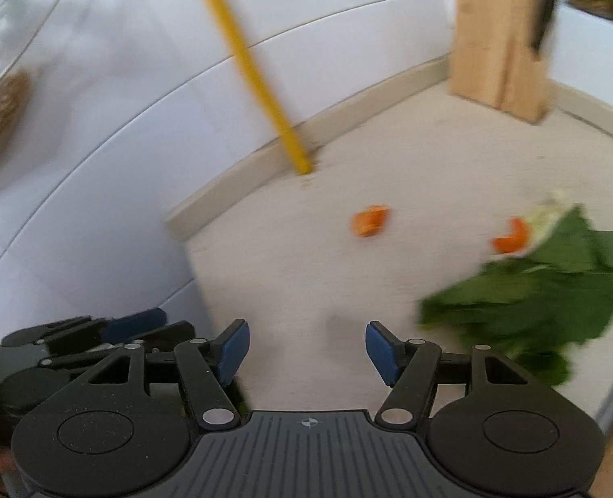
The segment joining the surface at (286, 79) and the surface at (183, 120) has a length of 13.7 cm.
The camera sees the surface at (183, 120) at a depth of 30.6 cm.
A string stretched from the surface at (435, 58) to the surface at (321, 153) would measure 29.3 cm.
